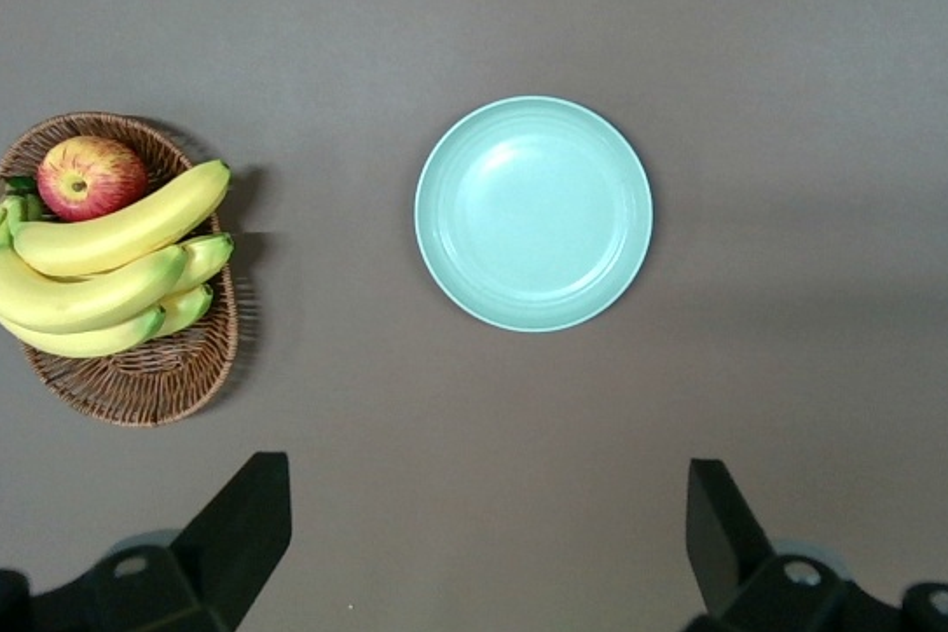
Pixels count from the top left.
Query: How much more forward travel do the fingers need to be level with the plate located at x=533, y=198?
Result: about 42.3 centimeters
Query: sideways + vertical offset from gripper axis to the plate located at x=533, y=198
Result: right by 1.0 centimeters, up by 6.2 centimeters
